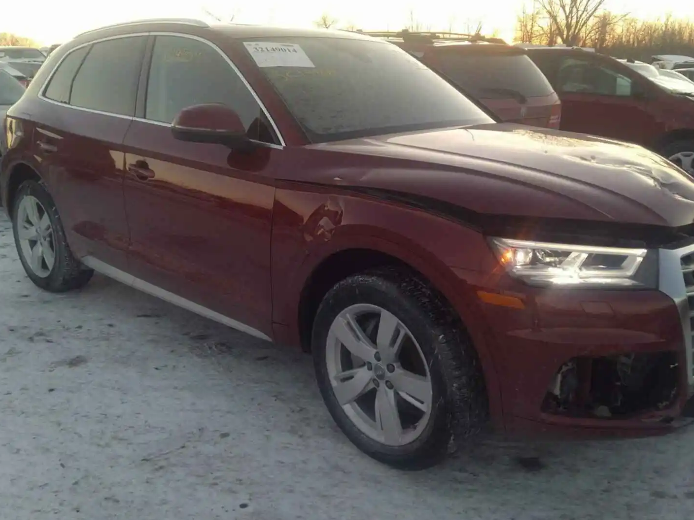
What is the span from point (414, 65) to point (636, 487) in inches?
96.0

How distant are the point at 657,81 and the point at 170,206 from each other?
21.4 ft

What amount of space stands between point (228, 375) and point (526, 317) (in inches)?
71.2

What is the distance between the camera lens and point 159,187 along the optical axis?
353 centimetres

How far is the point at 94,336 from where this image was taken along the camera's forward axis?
161 inches

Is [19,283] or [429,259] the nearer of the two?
[429,259]

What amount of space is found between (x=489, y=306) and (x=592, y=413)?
49cm

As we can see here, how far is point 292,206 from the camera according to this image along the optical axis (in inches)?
114

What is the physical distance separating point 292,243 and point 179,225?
80 centimetres

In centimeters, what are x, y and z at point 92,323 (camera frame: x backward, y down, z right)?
(-428, 37, -149)

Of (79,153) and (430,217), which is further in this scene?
(79,153)

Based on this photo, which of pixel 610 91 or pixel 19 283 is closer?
pixel 19 283

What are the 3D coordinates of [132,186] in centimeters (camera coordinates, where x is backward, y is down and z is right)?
(-369, -37, -109)

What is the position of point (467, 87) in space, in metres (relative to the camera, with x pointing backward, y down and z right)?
(-6.50, -1.56, 1.09)

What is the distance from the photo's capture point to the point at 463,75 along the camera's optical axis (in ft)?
21.4

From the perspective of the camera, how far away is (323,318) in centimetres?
286

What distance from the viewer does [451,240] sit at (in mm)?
2392

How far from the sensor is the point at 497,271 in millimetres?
2299

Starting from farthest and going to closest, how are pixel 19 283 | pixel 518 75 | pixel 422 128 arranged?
1. pixel 518 75
2. pixel 19 283
3. pixel 422 128

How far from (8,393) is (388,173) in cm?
211

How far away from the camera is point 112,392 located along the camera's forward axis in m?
3.43

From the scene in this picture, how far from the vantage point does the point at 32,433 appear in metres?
3.06

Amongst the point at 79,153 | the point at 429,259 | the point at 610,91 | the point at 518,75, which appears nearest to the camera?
the point at 429,259
